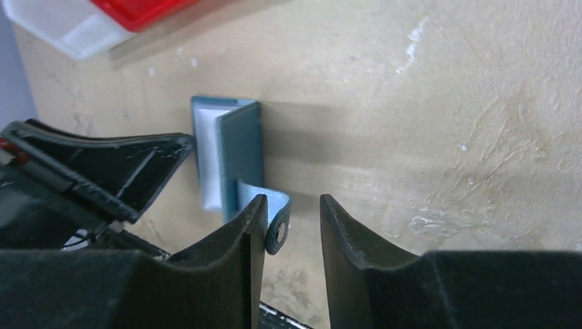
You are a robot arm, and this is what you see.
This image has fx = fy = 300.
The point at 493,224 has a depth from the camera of 159 mm.
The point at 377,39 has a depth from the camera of 169 mm.
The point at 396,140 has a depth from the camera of 178 mm.
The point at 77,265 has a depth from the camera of 33 mm.
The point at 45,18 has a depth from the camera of 274 mm.
